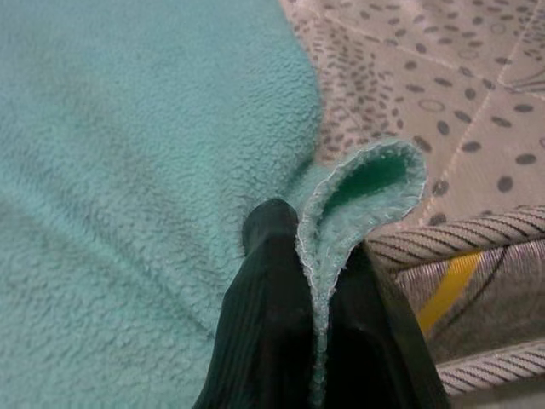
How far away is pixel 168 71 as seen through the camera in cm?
12.7

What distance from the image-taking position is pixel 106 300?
8.8cm

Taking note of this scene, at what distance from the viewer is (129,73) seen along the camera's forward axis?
12.5 centimetres

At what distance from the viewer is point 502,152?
14.4 cm

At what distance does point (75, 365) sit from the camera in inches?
3.24

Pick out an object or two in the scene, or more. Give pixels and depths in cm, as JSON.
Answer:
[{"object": "yellow strip", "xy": [447, 285], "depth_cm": 11.9}]

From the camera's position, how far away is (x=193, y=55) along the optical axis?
13.3cm

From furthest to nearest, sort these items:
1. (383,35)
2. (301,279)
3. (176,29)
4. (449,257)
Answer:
1. (383,35)
2. (176,29)
3. (449,257)
4. (301,279)

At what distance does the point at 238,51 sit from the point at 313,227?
3.87 inches

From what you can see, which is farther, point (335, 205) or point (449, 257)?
point (449, 257)

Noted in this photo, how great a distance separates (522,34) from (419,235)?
0.517 feet

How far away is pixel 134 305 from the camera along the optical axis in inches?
3.44

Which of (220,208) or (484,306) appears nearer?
(220,208)

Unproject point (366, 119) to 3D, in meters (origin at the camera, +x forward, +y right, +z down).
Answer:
(0.146, 0.040, -0.034)

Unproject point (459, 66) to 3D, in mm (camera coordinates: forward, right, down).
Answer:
(175, 94, -68)

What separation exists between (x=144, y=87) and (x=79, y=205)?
49 millimetres

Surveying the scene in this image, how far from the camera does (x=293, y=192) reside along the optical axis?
10.5 cm

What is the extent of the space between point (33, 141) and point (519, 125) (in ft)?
0.612
